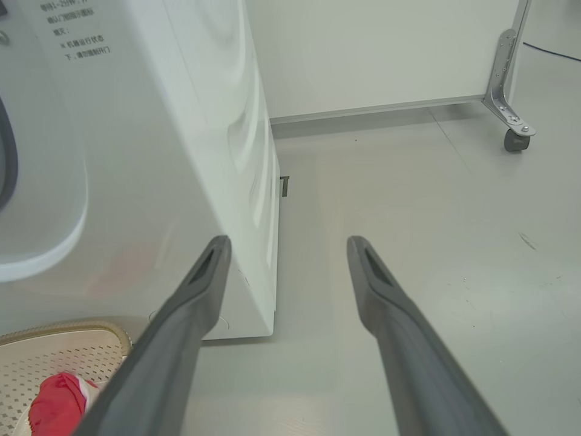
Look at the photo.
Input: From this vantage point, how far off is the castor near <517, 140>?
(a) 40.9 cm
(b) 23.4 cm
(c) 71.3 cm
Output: c
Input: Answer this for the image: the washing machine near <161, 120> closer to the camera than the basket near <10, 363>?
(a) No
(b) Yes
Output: b
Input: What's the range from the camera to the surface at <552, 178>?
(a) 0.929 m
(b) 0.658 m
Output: b
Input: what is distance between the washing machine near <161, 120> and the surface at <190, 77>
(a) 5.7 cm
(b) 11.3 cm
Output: a
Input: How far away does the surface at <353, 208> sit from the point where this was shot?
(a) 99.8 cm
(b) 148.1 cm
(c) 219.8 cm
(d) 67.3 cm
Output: d
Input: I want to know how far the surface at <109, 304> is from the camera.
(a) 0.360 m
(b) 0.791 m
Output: a
